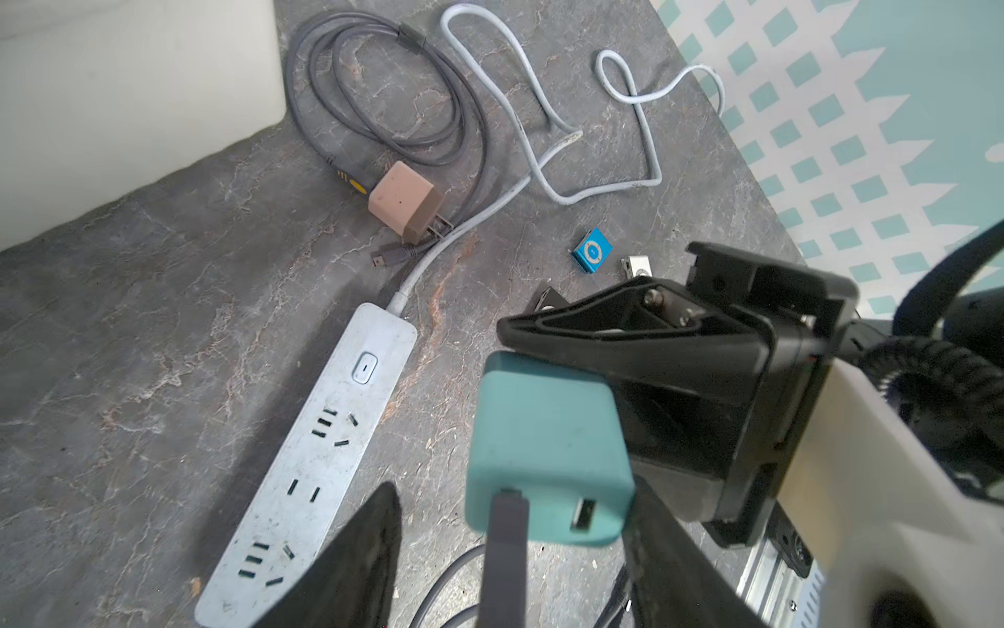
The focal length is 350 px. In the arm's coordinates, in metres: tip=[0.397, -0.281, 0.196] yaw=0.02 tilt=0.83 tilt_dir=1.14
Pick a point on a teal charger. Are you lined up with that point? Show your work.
Teal charger: pixel (549, 448)
Where the gripper would land, going straight down: (507, 502)
Gap right in the picture ≈ 0.004 m
Gap up in the picture ≈ 0.014 m
Picture right, in the arm's axes = (cos(yaw), sin(yaw)) = (cos(0.02), sin(0.02)) = (1.000, 0.020)
Picture up, in the arm's axes = (-sin(yaw), cos(yaw)) = (-0.020, 1.000)
Move = gap right × picture right + gap up × picture up = 0.004 × (1.000, 0.020) + 0.014 × (-0.020, 1.000) = (0.004, 0.014) m
Target = tip + move = (0.397, -0.281) + (0.004, 0.014) = (0.401, -0.267) m
Distance to move = √(0.004² + 0.014²) = 0.015 m
Lined up (within 0.02 m)? 0.015 < 0.02, so yes
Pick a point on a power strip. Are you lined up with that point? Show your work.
Power strip: pixel (277, 541)
Where the gripper would land, going straight down: (507, 502)
Gap right in the picture ≈ -0.067 m
Gap up in the picture ≈ -0.045 m
Picture right, in the arm's axes = (cos(yaw), sin(yaw)) = (cos(0.02), sin(0.02)) = (1.000, 0.020)
Picture up, in the arm's axes = (-sin(yaw), cos(yaw)) = (-0.020, 1.000)
Move = gap right × picture right + gap up × picture up = -0.067 × (1.000, 0.020) + (-0.045) × (-0.020, 1.000) = (-0.066, -0.046) m
Target = tip + move = (0.397, -0.281) + (-0.066, -0.046) = (0.331, -0.327) m
Distance to move = √((-0.066)² + (-0.046)²) = 0.080 m
Lined up (within 0.02 m)? 0.080 ≥ 0.02, so no
